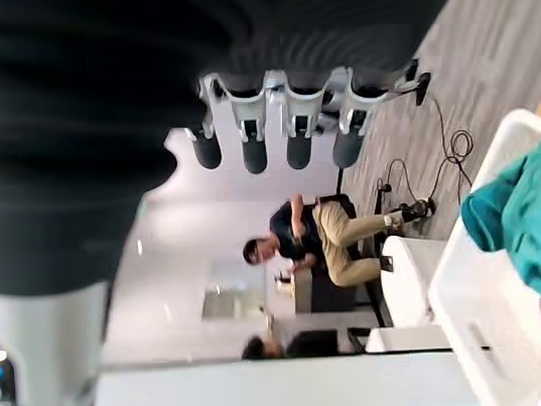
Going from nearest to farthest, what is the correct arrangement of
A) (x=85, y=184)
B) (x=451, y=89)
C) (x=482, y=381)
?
(x=85, y=184)
(x=482, y=381)
(x=451, y=89)

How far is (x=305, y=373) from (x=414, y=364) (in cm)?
20.2

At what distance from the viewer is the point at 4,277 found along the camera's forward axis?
0.204ft

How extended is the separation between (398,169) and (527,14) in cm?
107.8

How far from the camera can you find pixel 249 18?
0.202 ft

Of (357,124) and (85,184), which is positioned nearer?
(85,184)

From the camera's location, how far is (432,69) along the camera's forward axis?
5.135ft

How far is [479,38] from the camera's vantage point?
123.5 cm

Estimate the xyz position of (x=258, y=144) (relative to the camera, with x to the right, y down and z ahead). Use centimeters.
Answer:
(-0.7, -3.3, 18.0)

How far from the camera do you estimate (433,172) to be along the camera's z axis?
5.288 feet

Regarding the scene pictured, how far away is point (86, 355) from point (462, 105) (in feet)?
5.254

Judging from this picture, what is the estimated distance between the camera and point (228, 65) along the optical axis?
7.2 centimetres

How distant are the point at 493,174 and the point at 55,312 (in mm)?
493

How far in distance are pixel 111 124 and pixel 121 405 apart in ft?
2.216

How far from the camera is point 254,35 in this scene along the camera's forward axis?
6.8 cm

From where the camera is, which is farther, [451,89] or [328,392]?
[451,89]

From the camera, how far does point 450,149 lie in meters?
1.458

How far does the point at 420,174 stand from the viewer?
174.5 centimetres

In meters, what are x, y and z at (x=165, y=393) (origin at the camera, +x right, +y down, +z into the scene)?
(-0.194, 0.353, 0.574)

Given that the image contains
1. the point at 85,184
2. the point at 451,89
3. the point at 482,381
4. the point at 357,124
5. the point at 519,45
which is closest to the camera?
the point at 85,184

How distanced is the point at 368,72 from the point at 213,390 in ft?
2.072

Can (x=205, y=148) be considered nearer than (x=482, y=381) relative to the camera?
Yes

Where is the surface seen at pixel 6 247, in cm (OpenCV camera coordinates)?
(-5.0, 0.8, 5.9)
